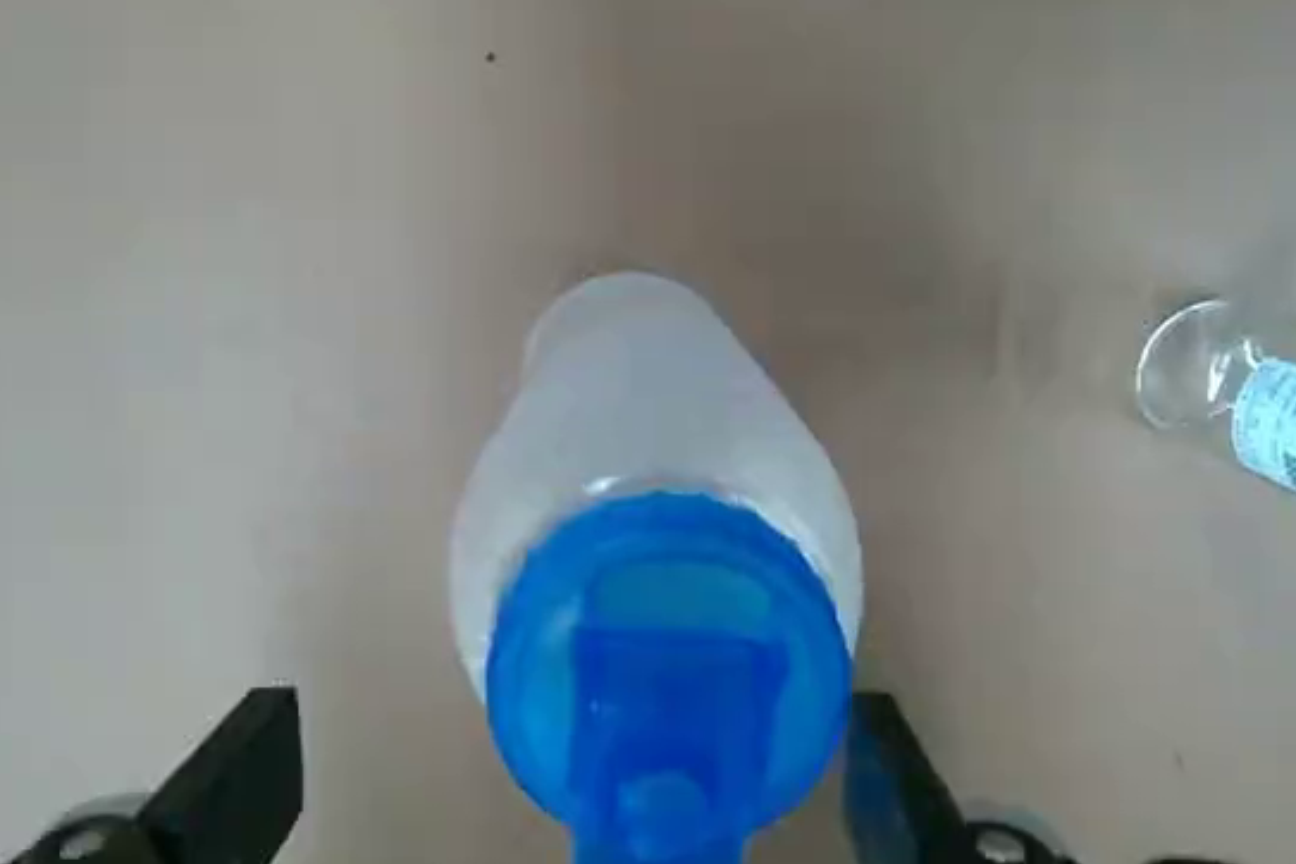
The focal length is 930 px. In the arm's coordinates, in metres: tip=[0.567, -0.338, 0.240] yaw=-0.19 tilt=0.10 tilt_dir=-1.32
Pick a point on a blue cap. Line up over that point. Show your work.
Blue cap: at (667, 676)
Where the gripper would land: (578, 704)
Gap right in the image ≈ 0.013 m
Gap up in the image ≈ 0.020 m
Image right, in the arm's axes = (cos(yaw), sin(yaw)) = (cos(-0.19), sin(-0.19)) = (0.982, -0.189)
Image up, in the arm's axes = (-sin(yaw), cos(yaw)) = (0.189, 0.982)
Move = gap right * image right + gap up * image up = 0.013 * (0.982, -0.189) + 0.020 * (0.189, 0.982) = (0.017, 0.017) m
New position = tip + move = (0.567, -0.338) + (0.017, 0.017) = (0.584, -0.321) m
Length of the move = sqrt(0.017^2 + 0.017^2) = 0.024 m
Lined up before moving (within 0.02 m)? 0.024 >= 0.02, so no
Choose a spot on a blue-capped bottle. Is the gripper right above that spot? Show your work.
Blue-capped bottle: at (657, 557)
Where the gripper would land: (578, 704)
Gap right in the image ≈ 0.012 m
Gap up in the image ≈ 0.034 m
Image right, in the arm's axes = (cos(yaw), sin(yaw)) = (cos(-0.19), sin(-0.19)) = (0.982, -0.189)
Image up, in the arm's axes = (-sin(yaw), cos(yaw)) = (0.189, 0.982)
Move = gap right * image right + gap up * image up = 0.012 * (0.982, -0.189) + 0.034 * (0.189, 0.982) = (0.018, 0.031) m
New position = tip + move = (0.567, -0.338) + (0.018, 0.031) = (0.585, -0.307) m
Length of the move = sqrt(0.018^2 + 0.031^2) = 0.036 m
Lined up (within 0.02 m)? 0.036 >= 0.02, so no
